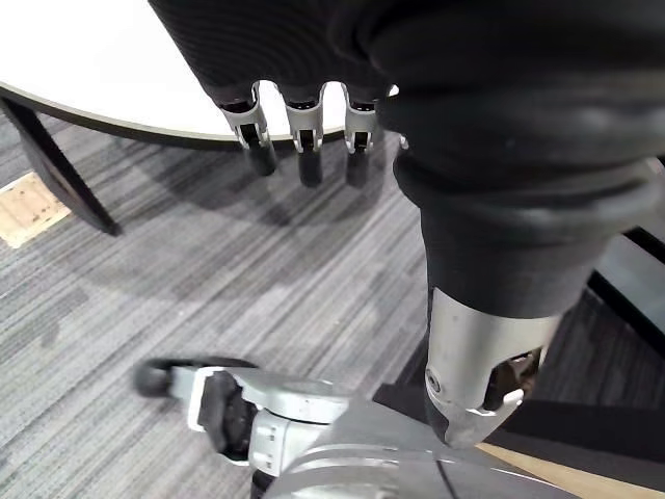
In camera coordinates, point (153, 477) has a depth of 50 cm.
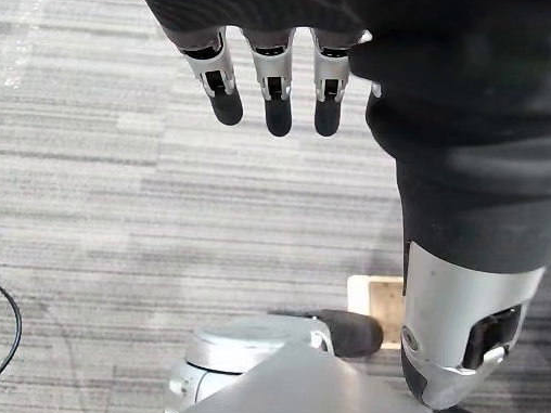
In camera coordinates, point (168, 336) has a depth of 52 cm.
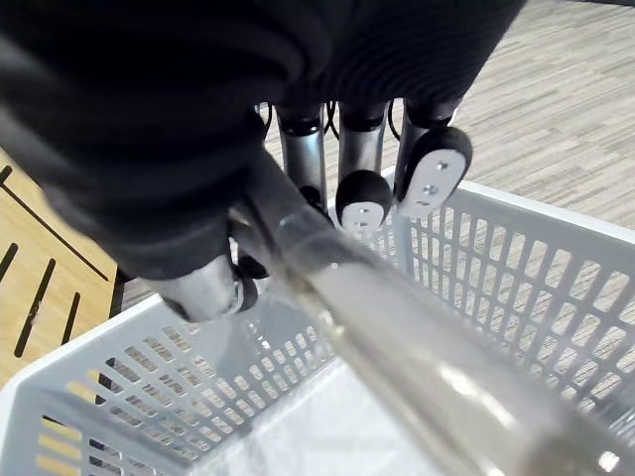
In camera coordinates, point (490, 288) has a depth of 25 cm.
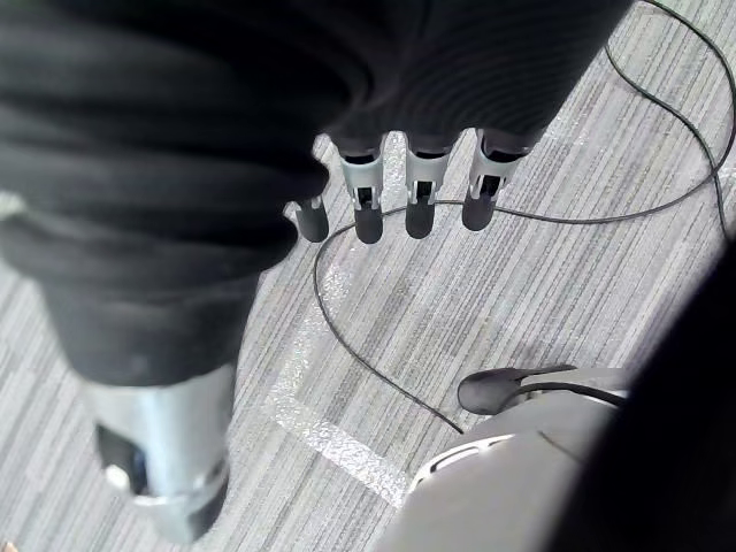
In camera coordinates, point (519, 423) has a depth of 22 cm.
